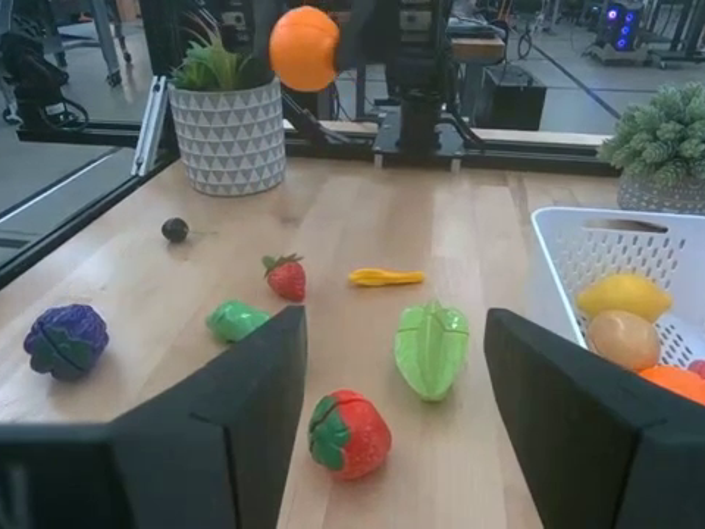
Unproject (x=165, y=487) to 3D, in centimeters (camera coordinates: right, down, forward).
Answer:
(-1.6, 1.8, 3.9)

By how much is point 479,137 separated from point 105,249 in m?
0.567

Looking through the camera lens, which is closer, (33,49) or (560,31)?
(33,49)

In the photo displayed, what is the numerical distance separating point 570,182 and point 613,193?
2.06 inches

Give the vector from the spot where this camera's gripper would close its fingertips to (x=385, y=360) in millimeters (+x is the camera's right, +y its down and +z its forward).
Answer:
(14, 52, 239)

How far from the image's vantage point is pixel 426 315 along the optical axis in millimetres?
334

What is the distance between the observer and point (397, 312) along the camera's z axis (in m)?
0.395

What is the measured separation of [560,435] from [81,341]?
31.6cm

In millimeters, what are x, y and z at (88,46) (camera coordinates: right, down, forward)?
(-2387, -1975, 4263)

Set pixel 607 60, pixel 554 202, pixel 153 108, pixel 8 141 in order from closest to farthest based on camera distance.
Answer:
1. pixel 554 202
2. pixel 153 108
3. pixel 8 141
4. pixel 607 60

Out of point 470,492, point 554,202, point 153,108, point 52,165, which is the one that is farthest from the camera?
point 52,165

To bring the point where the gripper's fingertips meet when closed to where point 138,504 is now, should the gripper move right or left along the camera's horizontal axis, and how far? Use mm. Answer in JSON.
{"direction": "left", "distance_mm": 26}

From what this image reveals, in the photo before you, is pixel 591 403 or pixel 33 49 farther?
pixel 33 49

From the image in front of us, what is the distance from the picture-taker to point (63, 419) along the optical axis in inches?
11.74

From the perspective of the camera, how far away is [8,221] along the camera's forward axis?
2.291 metres

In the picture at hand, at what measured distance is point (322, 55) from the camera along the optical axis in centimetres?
32.3

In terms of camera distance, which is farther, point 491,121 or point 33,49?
point 491,121

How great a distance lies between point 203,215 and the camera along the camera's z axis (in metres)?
0.541

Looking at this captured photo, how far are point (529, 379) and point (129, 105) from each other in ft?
13.064

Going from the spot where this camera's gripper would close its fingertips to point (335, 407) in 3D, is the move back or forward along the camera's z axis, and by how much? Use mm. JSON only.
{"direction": "forward", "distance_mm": 149}

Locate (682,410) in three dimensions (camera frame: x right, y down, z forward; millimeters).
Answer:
(45, 20, 66)

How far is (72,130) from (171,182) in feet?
0.872

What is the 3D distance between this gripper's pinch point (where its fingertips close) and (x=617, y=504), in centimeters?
5.3

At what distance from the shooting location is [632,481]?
63mm

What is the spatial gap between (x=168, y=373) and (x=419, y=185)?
15.54 inches

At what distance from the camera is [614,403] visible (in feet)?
0.221

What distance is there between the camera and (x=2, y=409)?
30.5 centimetres
